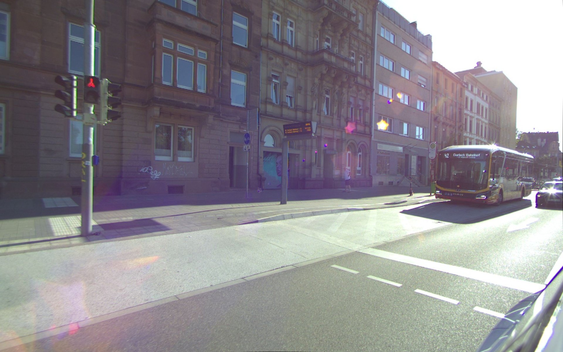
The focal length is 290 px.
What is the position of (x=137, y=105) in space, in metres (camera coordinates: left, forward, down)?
(6.60, 13.72, -3.04)

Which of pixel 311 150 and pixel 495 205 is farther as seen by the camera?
pixel 311 150

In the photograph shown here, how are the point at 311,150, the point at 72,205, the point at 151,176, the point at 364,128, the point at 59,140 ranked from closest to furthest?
1. the point at 72,205
2. the point at 59,140
3. the point at 151,176
4. the point at 311,150
5. the point at 364,128

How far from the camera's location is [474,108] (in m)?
47.8

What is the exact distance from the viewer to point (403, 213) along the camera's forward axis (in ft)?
35.8

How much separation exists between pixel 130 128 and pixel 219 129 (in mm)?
4673

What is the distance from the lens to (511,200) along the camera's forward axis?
18.8m

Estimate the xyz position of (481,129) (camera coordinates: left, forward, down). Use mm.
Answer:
(-35307, 50553, -7254)

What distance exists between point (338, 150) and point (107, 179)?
17.2m

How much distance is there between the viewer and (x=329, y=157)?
23.9 metres

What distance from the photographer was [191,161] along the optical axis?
15671mm

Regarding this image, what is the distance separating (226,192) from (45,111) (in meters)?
8.66

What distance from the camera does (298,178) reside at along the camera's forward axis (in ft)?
70.1

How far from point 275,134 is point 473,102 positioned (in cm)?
4381

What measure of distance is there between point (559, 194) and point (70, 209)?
2306cm

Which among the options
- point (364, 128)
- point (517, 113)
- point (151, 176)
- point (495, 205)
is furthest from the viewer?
point (517, 113)

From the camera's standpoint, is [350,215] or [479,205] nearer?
[350,215]

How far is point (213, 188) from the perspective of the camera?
16463mm

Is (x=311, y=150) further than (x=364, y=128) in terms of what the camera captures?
No

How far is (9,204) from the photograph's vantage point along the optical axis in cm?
978

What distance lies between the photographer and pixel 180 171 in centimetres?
1530

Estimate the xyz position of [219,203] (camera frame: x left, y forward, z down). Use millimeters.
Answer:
(2335, 11635, 1181)

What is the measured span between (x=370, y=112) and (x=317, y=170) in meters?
9.57
